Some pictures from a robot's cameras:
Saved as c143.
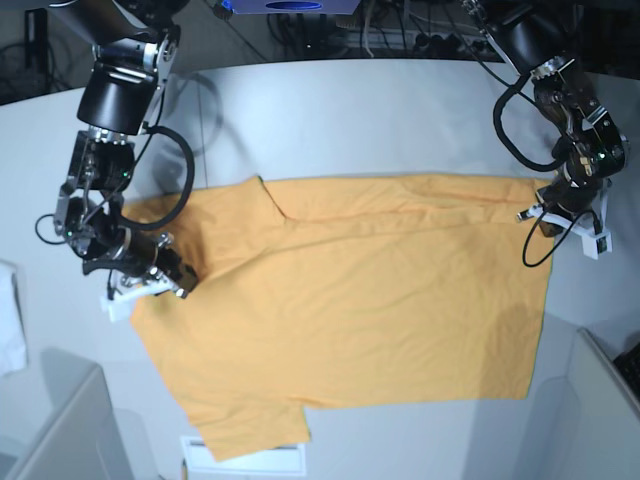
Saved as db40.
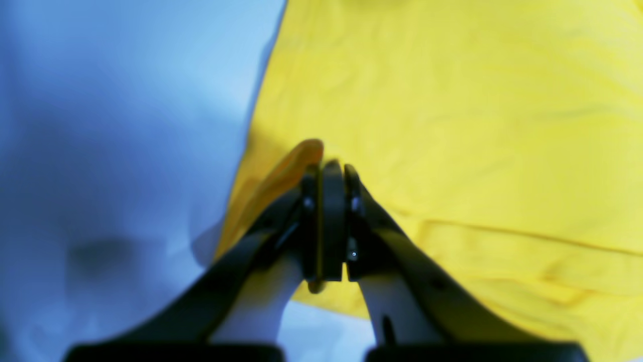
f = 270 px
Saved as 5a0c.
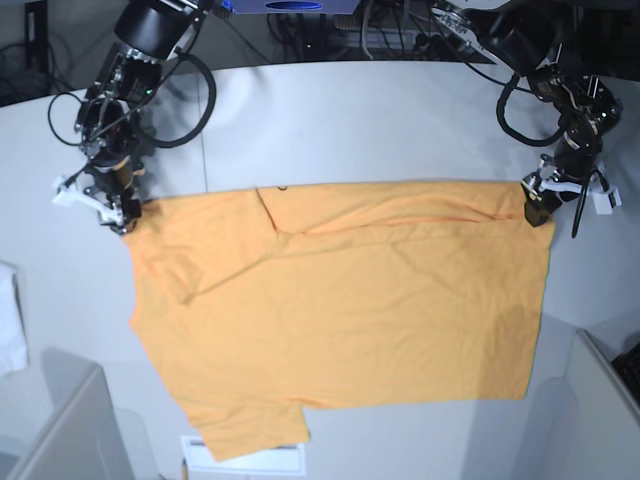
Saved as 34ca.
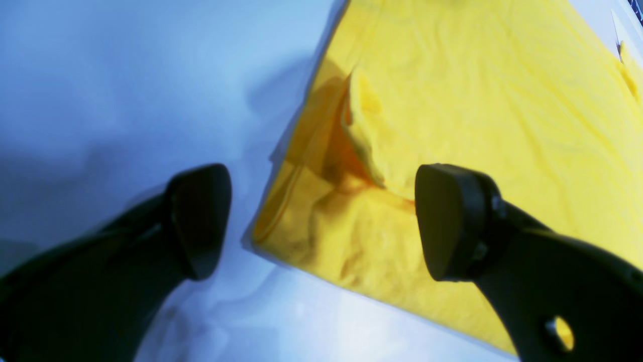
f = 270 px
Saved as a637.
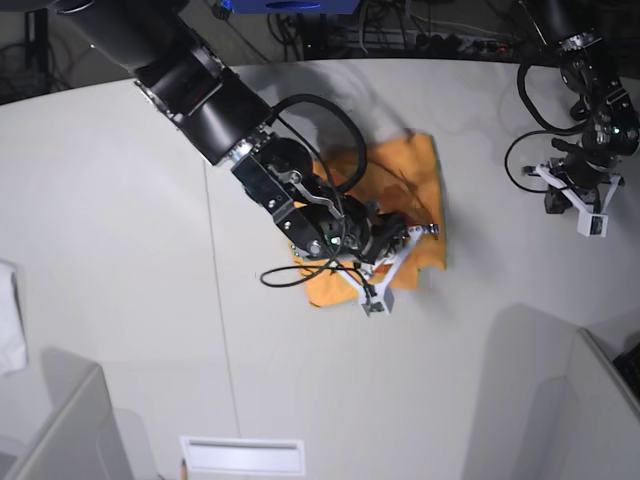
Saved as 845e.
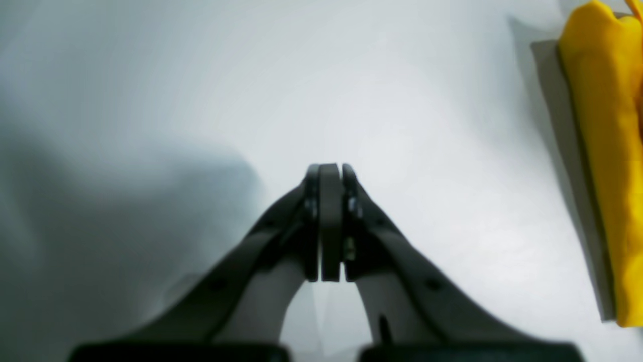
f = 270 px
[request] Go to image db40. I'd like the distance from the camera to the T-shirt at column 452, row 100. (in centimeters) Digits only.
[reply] 21.1
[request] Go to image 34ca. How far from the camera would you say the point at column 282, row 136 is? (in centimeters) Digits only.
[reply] 13.7
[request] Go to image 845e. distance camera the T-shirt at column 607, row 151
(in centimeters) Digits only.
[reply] 15.5
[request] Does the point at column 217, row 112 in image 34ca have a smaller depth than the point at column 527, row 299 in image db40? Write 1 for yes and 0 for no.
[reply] 1
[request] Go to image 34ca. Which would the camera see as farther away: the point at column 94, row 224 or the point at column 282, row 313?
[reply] point at column 282, row 313
